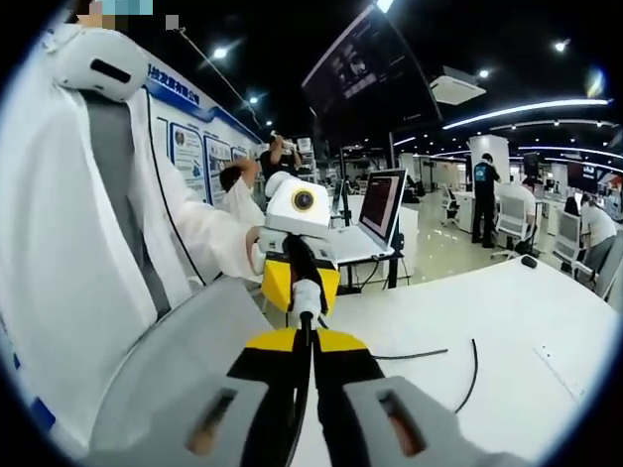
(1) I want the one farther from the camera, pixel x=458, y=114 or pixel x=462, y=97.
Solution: pixel x=458, y=114
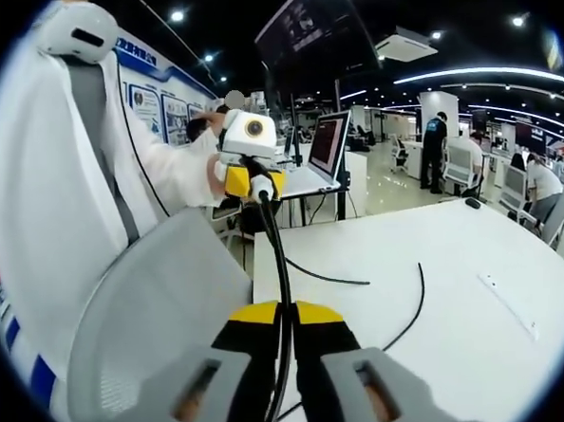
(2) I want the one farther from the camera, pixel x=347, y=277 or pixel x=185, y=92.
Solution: pixel x=185, y=92
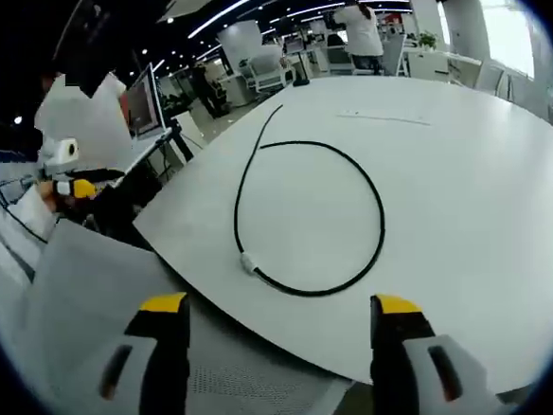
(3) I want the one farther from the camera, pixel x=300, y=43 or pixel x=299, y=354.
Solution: pixel x=300, y=43
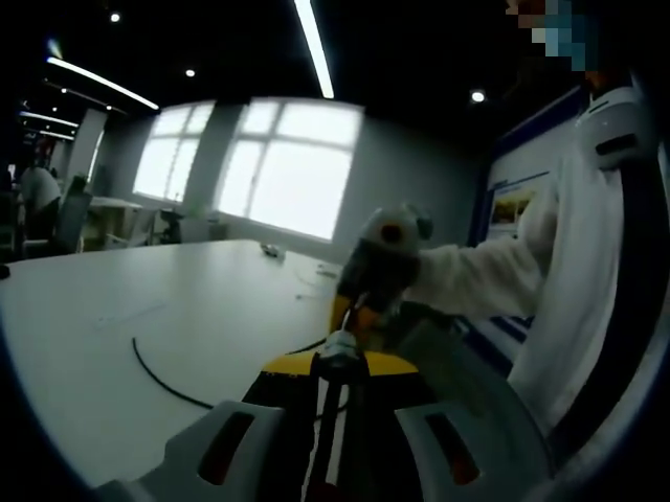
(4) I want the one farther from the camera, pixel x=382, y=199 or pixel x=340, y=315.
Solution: pixel x=382, y=199
